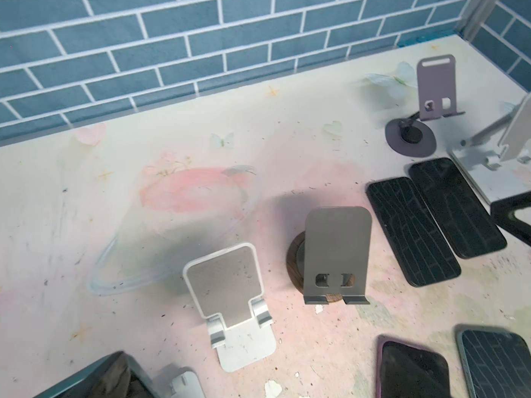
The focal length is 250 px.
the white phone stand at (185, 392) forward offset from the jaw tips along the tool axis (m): 0.094
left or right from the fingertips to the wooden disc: right
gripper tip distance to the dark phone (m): 0.053
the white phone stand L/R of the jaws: left
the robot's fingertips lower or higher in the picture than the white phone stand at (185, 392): higher
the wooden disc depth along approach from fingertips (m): 0.196
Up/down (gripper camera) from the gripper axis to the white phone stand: down
